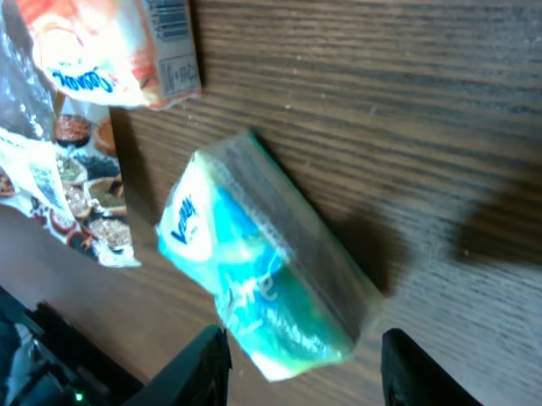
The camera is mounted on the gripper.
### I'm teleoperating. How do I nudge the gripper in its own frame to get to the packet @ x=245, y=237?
1.9 cm to the left / 1.9 cm up / 2.2 cm forward

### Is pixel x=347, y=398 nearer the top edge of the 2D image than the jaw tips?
no

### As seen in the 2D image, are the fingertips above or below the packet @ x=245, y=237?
below

